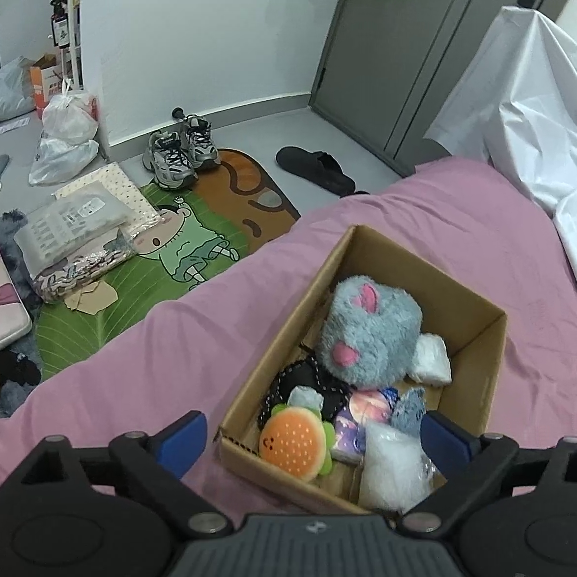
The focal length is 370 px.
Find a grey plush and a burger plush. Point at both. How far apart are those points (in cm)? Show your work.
Grey plush: pixel (383, 335), depth ≈ 26.0 cm
Burger plush: pixel (295, 440), depth ≈ 24.5 cm
Gap across the image ≈ 9.5 cm
Depth gap = 26.0 − 24.5 = 1.5 cm
Total distance = √(gap across the image² + depth gap²) = √(9.5² + 1.5²) = 9.6 cm
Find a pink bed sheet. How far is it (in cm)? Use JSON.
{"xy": [456, 214], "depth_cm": 47.6}
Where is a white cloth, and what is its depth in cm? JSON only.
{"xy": [530, 109], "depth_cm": 51.8}
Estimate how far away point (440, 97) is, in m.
1.007
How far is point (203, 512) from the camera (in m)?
0.062
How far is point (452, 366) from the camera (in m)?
0.332
